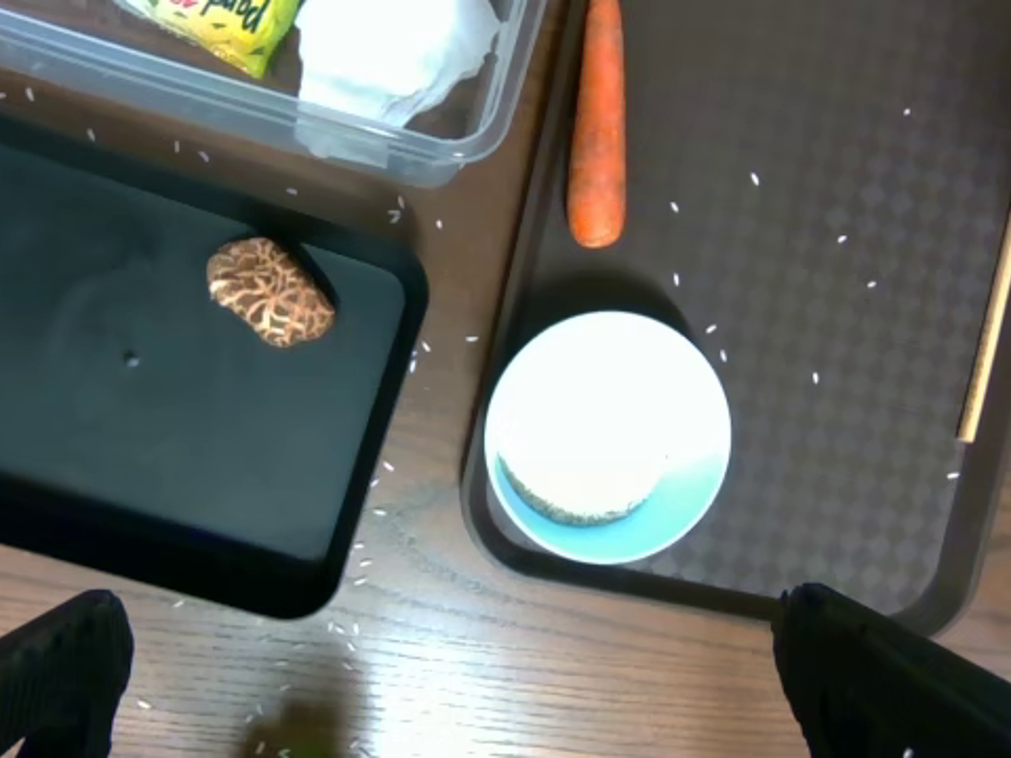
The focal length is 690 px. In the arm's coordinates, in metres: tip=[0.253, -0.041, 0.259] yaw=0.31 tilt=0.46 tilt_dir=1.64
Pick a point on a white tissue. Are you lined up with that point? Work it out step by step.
White tissue: pixel (390, 51)
Spot straight below the gripper: (391, 436)
Offset right in the image ≈ -0.003 m
Offset up in the image ≈ 0.189 m
Image right, in the arm's axes = (cos(yaw), sin(yaw)) = (cos(0.31), sin(0.31)) = (0.952, 0.305)
Image up, in the arm's axes = (-sin(yaw), cos(yaw)) = (-0.305, 0.952)
Move = offset right × image right + offset up × image up = -0.003 × (0.952, 0.305) + 0.189 × (-0.305, 0.952) = (-0.061, 0.179) m
Goal = tip + move = (0.253, -0.041) + (-0.061, 0.179) = (0.192, 0.138) m
Length of the move = √((-0.061)² + 0.179²) = 0.189 m
Lined up (within 0.02 m)? 0.189 ≥ 0.02, so no
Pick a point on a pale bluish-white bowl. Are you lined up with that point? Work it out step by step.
Pale bluish-white bowl: pixel (656, 354)
Spot straight below the gripper: (391, 436)
Offset right in the image ≈ 0.129 m
Offset up in the image ≈ 0.045 m
Image right, in the arm's axes = (cos(yaw), sin(yaw)) = (cos(0.31), sin(0.31)) = (0.952, 0.305)
Image up, in the arm's axes = (-sin(yaw), cos(yaw)) = (-0.305, 0.952)
Move = offset right × image right + offset up × image up = 0.129 × (0.952, 0.305) + 0.045 × (-0.305, 0.952) = (0.109, 0.082) m
Goal = tip + move = (0.253, -0.041) + (0.109, 0.082) = (0.362, 0.041) m
Length of the move = √(0.109² + 0.082²) = 0.136 m
Lined up (within 0.02 m)? 0.136 ≥ 0.02, so no
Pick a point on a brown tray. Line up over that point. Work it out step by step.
Brown tray: pixel (854, 102)
Spot straight below the gripper: (391, 436)
Offset right in the image ≈ 0.255 m
Offset up in the image ≈ 0.188 m
Image right, in the arm's axes = (cos(yaw), sin(yaw)) = (cos(0.31), sin(0.31)) = (0.952, 0.305)
Image up, in the arm's axes = (-sin(yaw), cos(yaw)) = (-0.305, 0.952)
Move = offset right × image right + offset up × image up = 0.255 × (0.952, 0.305) + 0.188 × (-0.305, 0.952) = (0.185, 0.257) m
Goal = tip + move = (0.253, -0.041) + (0.185, 0.257) = (0.438, 0.216) m
Length of the move = √(0.185² + 0.257²) = 0.317 m
Lined up before moving (within 0.02 m)? 0.317 ≥ 0.02, so no
